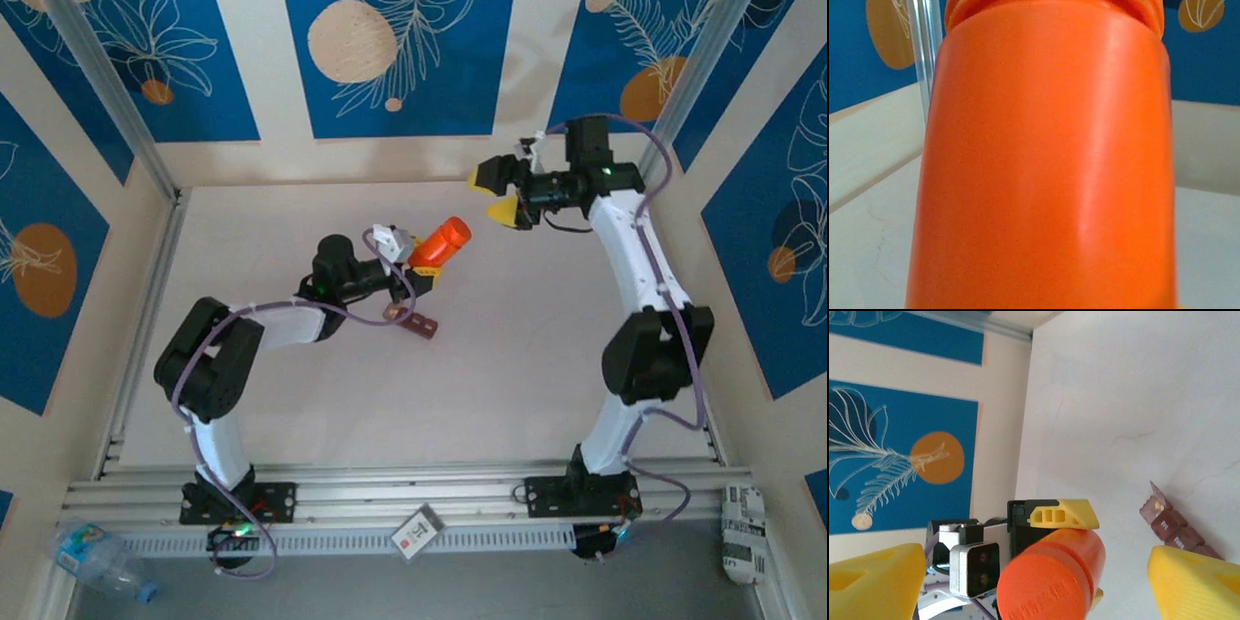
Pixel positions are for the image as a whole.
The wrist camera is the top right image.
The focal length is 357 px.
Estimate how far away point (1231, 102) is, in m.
0.549
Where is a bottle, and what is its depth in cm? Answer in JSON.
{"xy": [1043, 197], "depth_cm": 5.4}
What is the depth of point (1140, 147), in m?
0.061
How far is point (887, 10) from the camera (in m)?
0.575
